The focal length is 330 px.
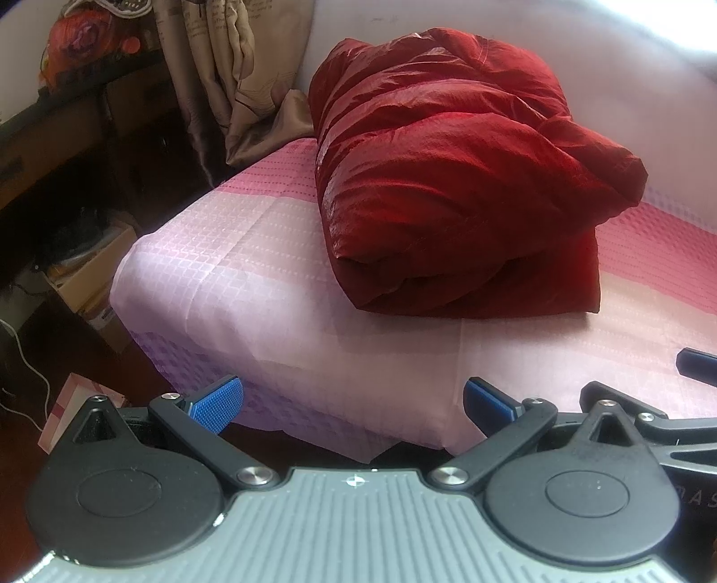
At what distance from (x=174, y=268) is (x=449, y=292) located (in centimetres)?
33.1

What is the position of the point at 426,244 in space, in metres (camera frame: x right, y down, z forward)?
(0.049, -0.041, 0.229)

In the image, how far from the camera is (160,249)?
0.41m

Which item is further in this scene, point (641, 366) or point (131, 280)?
point (131, 280)

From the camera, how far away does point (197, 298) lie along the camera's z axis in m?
0.36

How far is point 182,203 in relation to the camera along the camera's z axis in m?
1.28

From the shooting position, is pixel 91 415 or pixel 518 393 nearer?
pixel 91 415

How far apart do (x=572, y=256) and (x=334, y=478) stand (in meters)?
0.31

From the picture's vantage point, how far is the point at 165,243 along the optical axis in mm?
416

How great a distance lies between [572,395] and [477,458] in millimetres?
247

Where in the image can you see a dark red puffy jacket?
(453,175)

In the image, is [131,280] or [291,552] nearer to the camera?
[291,552]

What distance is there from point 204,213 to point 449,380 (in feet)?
1.40

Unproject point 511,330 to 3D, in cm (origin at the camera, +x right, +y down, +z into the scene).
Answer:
(14.8, 2.6, 29.4)

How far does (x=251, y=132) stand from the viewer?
2.695ft

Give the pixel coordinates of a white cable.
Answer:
[36,371]

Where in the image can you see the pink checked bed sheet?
(251,278)

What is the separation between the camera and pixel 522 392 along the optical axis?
0.25m

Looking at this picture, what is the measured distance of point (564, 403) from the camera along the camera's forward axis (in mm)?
240

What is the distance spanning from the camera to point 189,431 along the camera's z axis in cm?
7.3
